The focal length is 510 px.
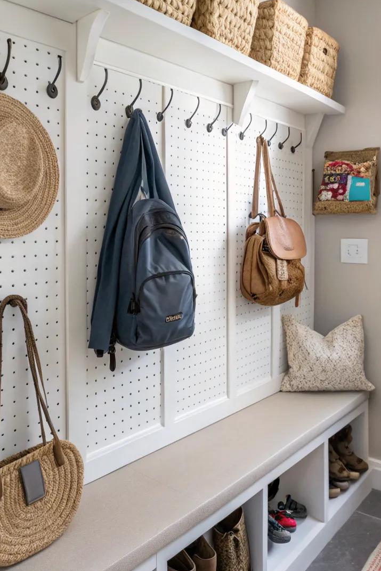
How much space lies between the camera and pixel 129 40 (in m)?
1.59

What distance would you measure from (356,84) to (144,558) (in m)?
2.44

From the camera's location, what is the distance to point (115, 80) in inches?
63.9

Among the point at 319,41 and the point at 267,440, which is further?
the point at 319,41

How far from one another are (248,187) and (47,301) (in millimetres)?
1174

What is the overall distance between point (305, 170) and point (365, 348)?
1.02 metres

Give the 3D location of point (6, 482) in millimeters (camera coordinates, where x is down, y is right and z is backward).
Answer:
(456, -429, -1189)

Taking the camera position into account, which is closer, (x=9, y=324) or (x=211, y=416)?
(x=9, y=324)

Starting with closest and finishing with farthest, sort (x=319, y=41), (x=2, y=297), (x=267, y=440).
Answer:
1. (x=2, y=297)
2. (x=267, y=440)
3. (x=319, y=41)

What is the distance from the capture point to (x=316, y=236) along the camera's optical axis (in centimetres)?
286

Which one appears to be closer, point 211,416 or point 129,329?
point 129,329

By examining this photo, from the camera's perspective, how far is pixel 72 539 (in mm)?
1308

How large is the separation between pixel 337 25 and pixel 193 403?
217 centimetres

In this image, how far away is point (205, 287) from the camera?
2.06 m

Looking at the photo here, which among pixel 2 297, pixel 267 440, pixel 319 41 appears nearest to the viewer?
pixel 2 297

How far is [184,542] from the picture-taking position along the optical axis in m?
1.44

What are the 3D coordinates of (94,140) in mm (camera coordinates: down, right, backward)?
(-454, -300, -1570)

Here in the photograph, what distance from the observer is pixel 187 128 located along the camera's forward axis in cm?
192

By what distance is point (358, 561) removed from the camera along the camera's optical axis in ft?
6.89

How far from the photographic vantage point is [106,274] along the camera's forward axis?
155 centimetres

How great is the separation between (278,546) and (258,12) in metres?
2.16

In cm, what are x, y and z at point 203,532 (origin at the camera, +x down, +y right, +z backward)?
(72, 4, -151)

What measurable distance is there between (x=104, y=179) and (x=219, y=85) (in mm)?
766
